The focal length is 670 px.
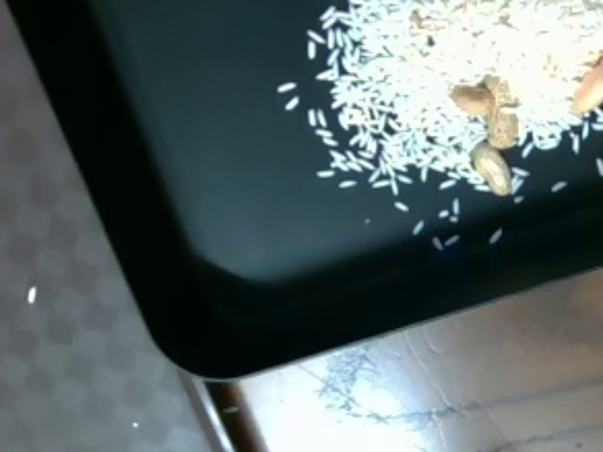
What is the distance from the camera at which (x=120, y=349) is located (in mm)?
280

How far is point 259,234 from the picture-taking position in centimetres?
26.4

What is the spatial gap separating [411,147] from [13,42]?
0.150 m

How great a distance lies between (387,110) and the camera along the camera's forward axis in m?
0.247

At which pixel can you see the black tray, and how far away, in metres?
[259, 294], 0.269 metres

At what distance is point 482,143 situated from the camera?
0.798 ft

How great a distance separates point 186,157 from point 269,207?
0.036 m

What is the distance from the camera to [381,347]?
10.57 inches

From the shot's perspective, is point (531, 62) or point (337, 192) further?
point (337, 192)

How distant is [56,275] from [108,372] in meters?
0.044

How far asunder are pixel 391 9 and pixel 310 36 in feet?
0.099

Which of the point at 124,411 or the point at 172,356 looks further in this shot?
the point at 124,411

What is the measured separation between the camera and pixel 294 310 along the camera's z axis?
265 millimetres

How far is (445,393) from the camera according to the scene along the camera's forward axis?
0.268 meters

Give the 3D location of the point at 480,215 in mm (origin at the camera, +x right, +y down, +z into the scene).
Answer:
(68, -4, 250)

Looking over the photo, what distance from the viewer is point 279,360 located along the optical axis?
9.40 inches

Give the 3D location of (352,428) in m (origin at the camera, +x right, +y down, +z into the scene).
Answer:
(0.022, 0.085, 0.277)

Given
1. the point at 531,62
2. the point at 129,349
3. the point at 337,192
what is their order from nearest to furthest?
the point at 531,62
the point at 337,192
the point at 129,349
